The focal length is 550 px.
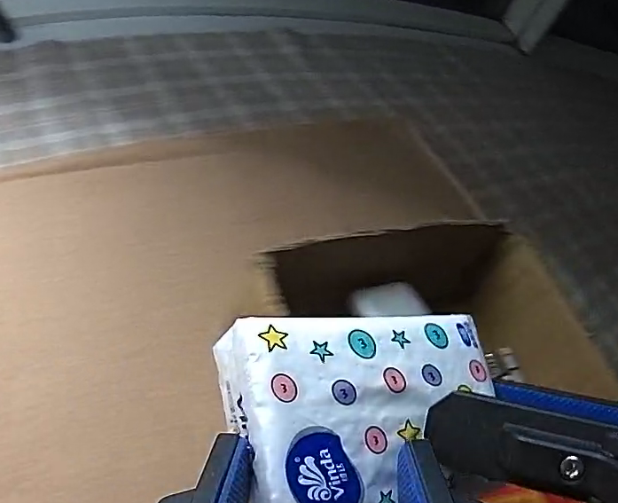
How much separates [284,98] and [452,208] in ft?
0.564

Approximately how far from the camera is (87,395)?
251mm

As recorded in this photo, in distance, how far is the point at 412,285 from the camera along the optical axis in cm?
33.9

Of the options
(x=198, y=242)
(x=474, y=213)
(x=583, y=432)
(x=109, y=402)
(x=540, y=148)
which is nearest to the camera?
(x=583, y=432)

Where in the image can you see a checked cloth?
(146,82)

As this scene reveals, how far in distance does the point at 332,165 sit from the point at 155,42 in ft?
0.629

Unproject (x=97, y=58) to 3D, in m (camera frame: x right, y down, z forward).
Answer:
(-0.169, -0.157, 0.396)

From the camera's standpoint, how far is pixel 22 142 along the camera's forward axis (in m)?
0.326

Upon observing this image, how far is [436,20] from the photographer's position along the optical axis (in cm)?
73.6

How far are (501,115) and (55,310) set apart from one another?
1.812ft

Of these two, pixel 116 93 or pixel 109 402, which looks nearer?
pixel 109 402

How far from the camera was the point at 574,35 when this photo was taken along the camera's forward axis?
0.971 meters

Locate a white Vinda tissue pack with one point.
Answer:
(350, 412)

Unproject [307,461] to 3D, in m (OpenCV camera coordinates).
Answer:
(-0.001, 0.044, 0.108)

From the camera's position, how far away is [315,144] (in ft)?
1.436

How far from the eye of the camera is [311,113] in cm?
45.9

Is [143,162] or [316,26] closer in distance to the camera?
[143,162]

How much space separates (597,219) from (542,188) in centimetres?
8.8

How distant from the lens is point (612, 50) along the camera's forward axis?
110.1cm
